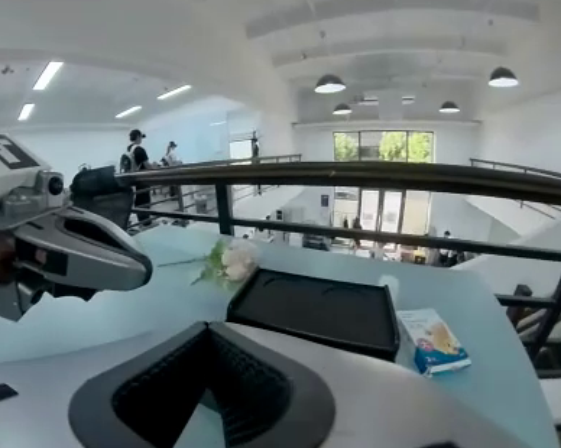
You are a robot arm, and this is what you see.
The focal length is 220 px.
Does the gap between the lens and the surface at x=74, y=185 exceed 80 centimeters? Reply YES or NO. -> YES.
